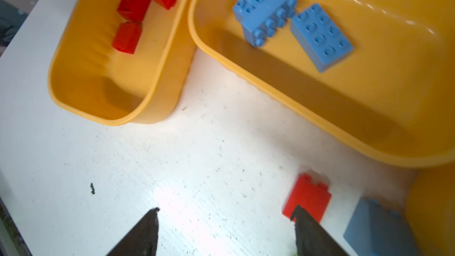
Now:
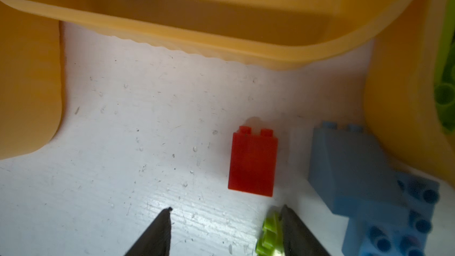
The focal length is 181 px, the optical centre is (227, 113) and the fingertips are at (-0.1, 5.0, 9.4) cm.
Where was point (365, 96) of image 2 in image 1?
[409, 194]
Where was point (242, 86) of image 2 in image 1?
[313, 144]
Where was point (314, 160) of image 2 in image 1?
[355, 222]
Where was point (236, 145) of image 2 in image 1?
[297, 185]
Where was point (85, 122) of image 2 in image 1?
[187, 118]
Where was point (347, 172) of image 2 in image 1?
[382, 241]
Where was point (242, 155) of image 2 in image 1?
[300, 194]
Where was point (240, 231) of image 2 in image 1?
[275, 249]
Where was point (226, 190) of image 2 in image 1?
[275, 214]
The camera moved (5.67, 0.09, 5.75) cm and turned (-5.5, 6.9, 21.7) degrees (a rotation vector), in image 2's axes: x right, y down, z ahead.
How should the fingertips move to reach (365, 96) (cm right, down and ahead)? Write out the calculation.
Match in image 1: (409, 194)
Lens distortion: small, but non-square pixels can throw off triangulation
Estimated depth ≈ 12.1 cm
Right of the camera = (x − centre x) × depth / focal length = (365 − 227) × 12.1 / 181 = 9.2 cm
Down from the camera = (y − centre y) × depth / focal length = (96 − 113) × 12.1 / 181 = -1.1 cm
Offset = (right, down, depth) − fingertips = (9.2, -1.1, 12.1) − (-0.1, 5.0, 9.4) = (9.3, -6.1, 2.7) cm
Would closing now pinch that exact spot? no
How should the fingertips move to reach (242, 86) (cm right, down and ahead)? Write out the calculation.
Match in image 1: (313, 144)
Lens distortion: small
With the camera's turn undone = (313, 144) rotated by (5.5, -6.9, -21.7) degrees = (290, 98)
Disparity in x = 290 − 242 = 48 px
Pixels from centre = 290 − 227 = 63 px
Depth = (focal length × move right − pixels from centre × move ahead) / disparity = (181 × 5.67 − 63 × 5.75) / 48 = (1026.27 − 362.25) / 48 = 664.02 / 48 = 13.8 cm
Right of the camera = (x − centre x) × depth / focal length = (242 − 227) × 13.8 / 181 = 1.1 cm
Down from the camera = (y − centre y) × depth / focal length = (86 − 113) × 13.8 / 181 = -2.1 cm
Offset = (right, down, depth) − fingertips = (1.1, -2.1, 13.8) − (-0.1, 5.0, 9.4) = (1.2, -7.1, 4.4) cm
Would closing now pinch that exact spot? no
